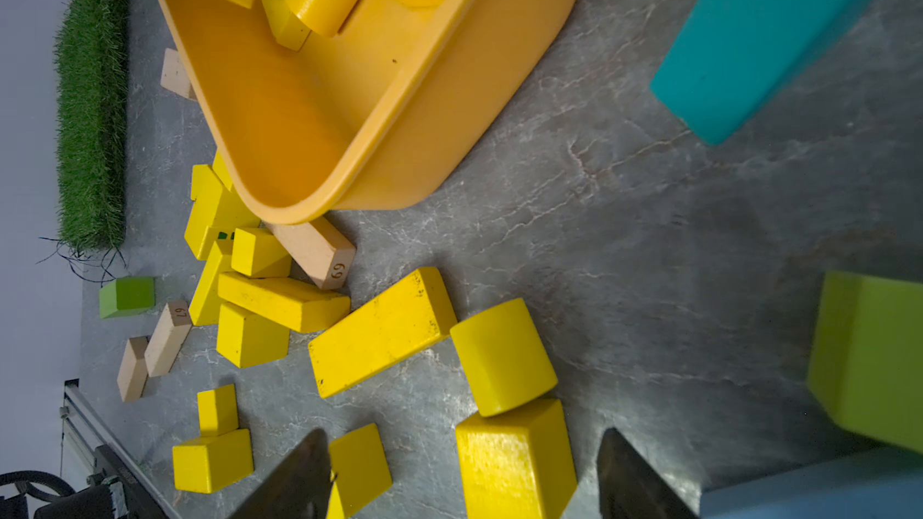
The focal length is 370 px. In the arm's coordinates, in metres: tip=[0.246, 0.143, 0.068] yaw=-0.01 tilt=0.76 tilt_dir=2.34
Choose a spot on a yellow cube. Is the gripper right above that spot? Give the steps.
Yellow cube: pixel (509, 371)
Where the gripper would land: (512, 415)
Error right in the picture: about -0.002 m
Error up in the picture: about 0.013 m
Picture right, in the arm's axes = (cos(yaw), sin(yaw)) = (cos(-0.01), sin(-0.01)) = (1.000, -0.010)
Picture up, in the arm's axes = (-sin(yaw), cos(yaw)) = (0.010, 1.000)
Move = error right * picture right + error up * picture up = -0.002 * (1.000, -0.010) + 0.013 * (0.010, 1.000) = (-0.002, 0.013) m
Target = tip + move = (0.246, 0.143) + (-0.002, 0.013) = (0.244, 0.156) m
Distance to move = sqrt((-0.002)^2 + 0.013^2) = 0.013 m
Lined up (within 0.02 m)? 0.013 < 0.02, so yes
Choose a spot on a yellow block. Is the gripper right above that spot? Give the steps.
Yellow block: pixel (407, 319)
Where the gripper would land: (512, 415)
Error right in the picture: about -0.057 m
Error up in the picture: about 0.023 m
Picture right, in the arm's axes = (cos(yaw), sin(yaw)) = (cos(-0.01), sin(-0.01)) = (1.000, -0.010)
Picture up, in the arm's axes = (-sin(yaw), cos(yaw)) = (0.010, 1.000)
Move = error right * picture right + error up * picture up = -0.057 * (1.000, -0.010) + 0.023 * (0.010, 1.000) = (-0.057, 0.024) m
Target = tip + move = (0.246, 0.143) + (-0.057, 0.024) = (0.189, 0.167) m
Distance to move = sqrt((-0.057)^2 + 0.024^2) = 0.062 m
Lined up (within 0.02 m)? 0.062 >= 0.02, so no
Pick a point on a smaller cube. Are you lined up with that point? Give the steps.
Smaller cube: pixel (213, 461)
Where the gripper would land: (512, 415)
Error right in the picture: about -0.219 m
Error up in the picture: about -0.076 m
Picture right, in the arm's axes = (cos(yaw), sin(yaw)) = (cos(-0.01), sin(-0.01)) = (1.000, -0.010)
Picture up, in the arm's axes = (-sin(yaw), cos(yaw)) = (0.010, 1.000)
Move = error right * picture right + error up * picture up = -0.219 * (1.000, -0.010) + (-0.076) * (0.010, 1.000) = (-0.220, -0.074) m
Target = tip + move = (0.246, 0.143) + (-0.220, -0.074) = (0.026, 0.069) m
Distance to move = sqrt((-0.220)^2 + (-0.074)^2) = 0.232 m
Lined up (within 0.02 m)? 0.232 >= 0.02, so no
